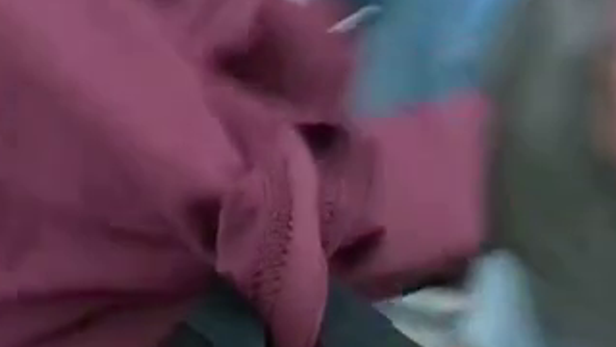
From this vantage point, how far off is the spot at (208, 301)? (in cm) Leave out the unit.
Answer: 8.0
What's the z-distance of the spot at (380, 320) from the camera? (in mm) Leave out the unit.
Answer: 78
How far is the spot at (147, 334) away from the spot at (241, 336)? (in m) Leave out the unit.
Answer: 0.038
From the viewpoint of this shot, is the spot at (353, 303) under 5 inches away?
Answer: Yes.
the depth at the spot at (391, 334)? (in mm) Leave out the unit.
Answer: 75
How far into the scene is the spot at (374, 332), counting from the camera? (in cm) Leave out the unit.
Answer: 7.5
